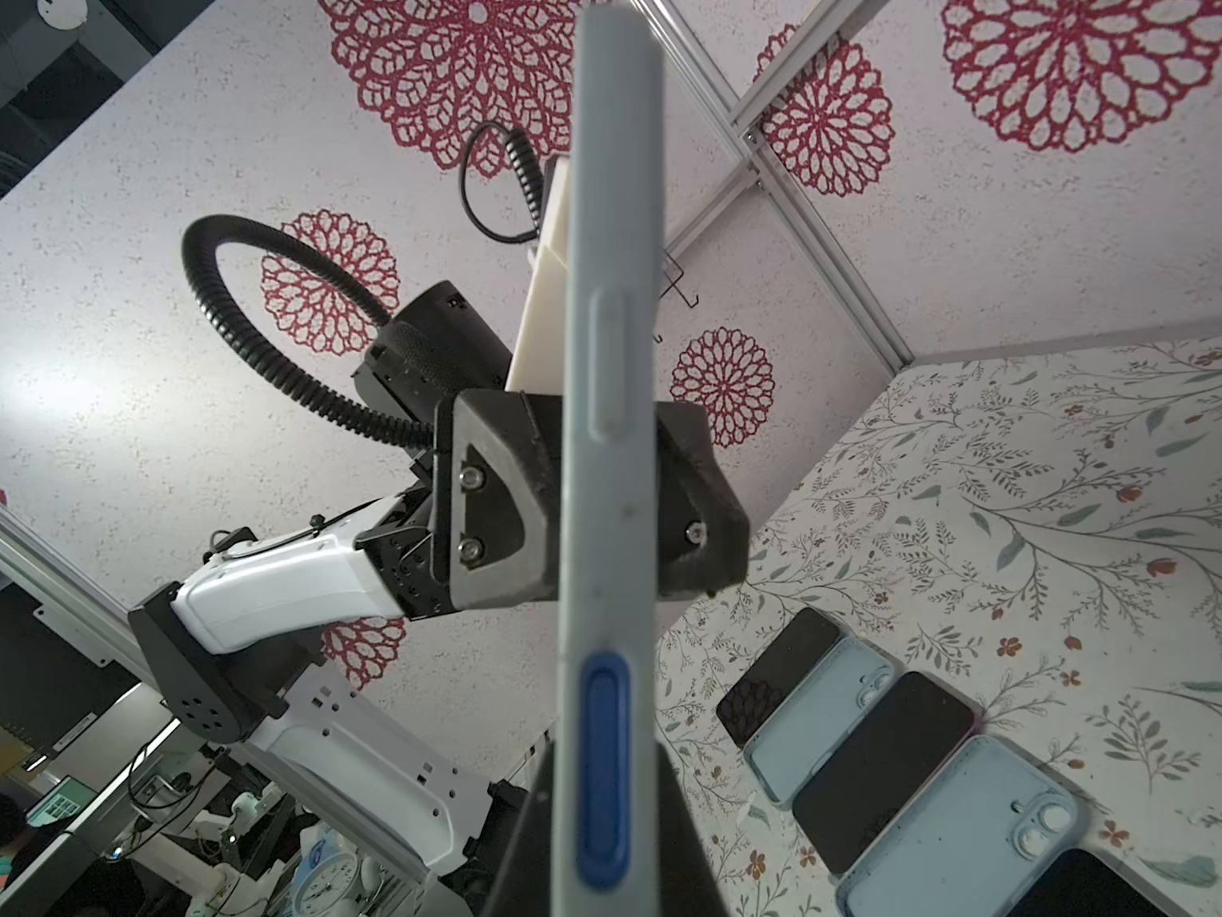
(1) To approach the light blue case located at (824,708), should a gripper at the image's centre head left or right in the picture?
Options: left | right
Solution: right
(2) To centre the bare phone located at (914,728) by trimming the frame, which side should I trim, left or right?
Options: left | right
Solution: left
